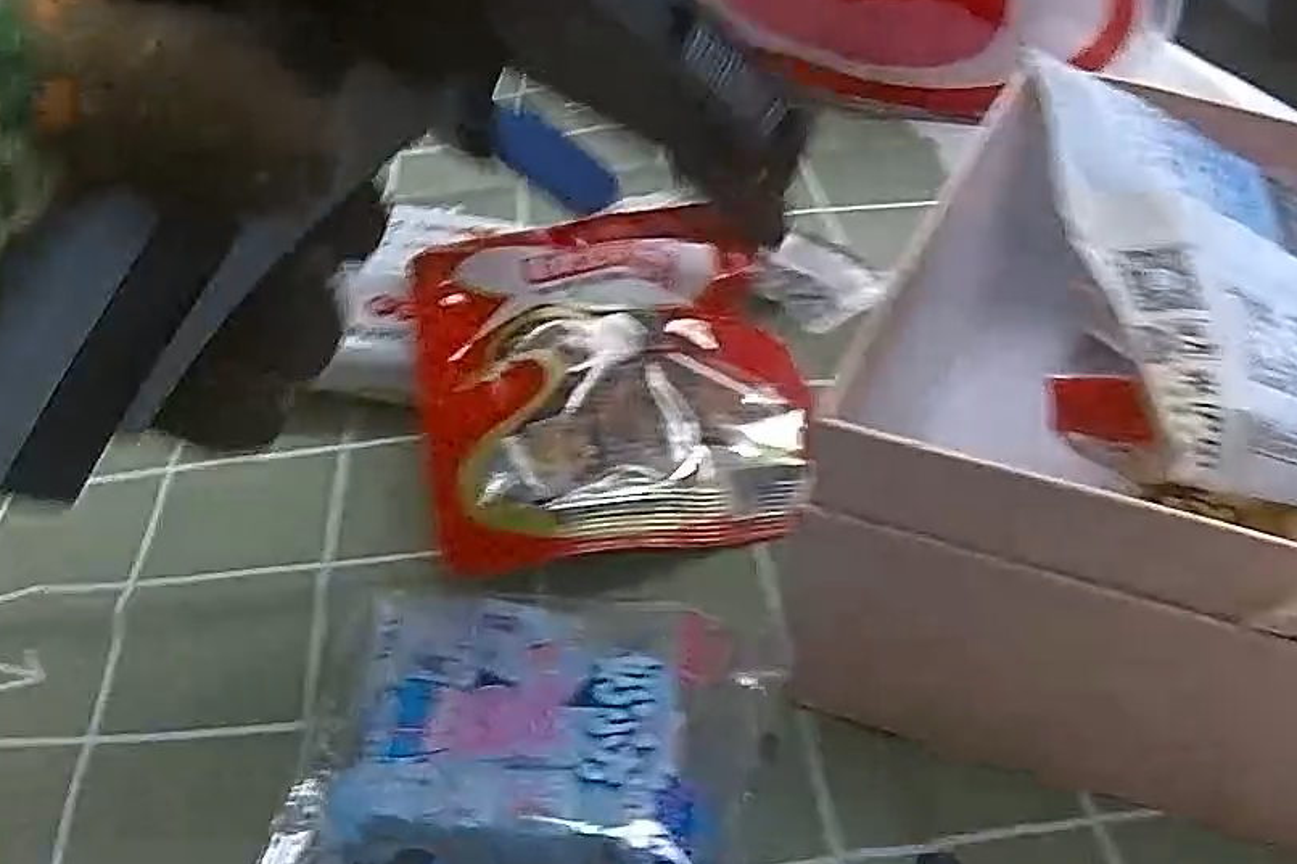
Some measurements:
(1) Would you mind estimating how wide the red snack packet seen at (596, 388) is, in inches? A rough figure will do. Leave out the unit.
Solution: 4
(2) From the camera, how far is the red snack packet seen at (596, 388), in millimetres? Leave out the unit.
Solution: 284
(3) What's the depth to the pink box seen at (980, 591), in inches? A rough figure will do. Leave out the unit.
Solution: 8
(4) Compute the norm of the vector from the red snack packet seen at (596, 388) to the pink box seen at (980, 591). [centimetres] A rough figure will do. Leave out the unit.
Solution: 12
